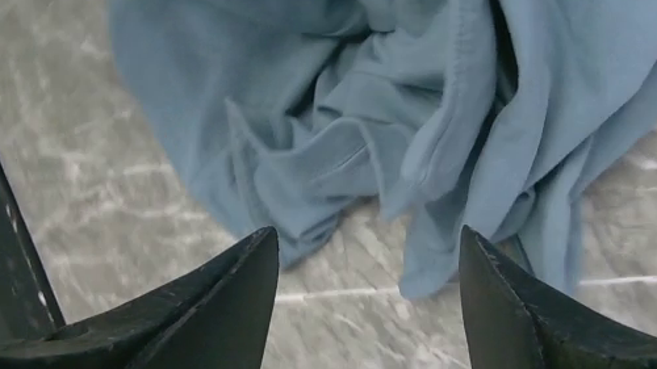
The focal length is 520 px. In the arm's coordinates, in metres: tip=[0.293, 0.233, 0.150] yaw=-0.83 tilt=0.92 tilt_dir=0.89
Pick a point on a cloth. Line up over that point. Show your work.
Cloth: at (323, 25)
Going straight down, the gripper lands at: (419, 222)
Error right in the picture ≈ -0.051 m
Error up in the picture ≈ 0.102 m
Picture right, in the arm's axes = (cos(yaw), sin(yaw)) = (cos(-0.83), sin(-0.83)) = (0.675, -0.738)
Picture up, in the arm's axes = (-sin(yaw), cos(yaw)) = (0.738, 0.675)
Move = error right × picture right + error up × picture up = -0.051 × (0.675, -0.738) + 0.102 × (0.738, 0.675) = (0.041, 0.106) m
Goal = tip + move = (0.293, 0.233) + (0.041, 0.106) = (0.334, 0.339) m
Distance to move = √(0.041² + 0.106²) = 0.114 m
Lined up to begin with (within 0.02 m)? 0.114 ≥ 0.02, so no
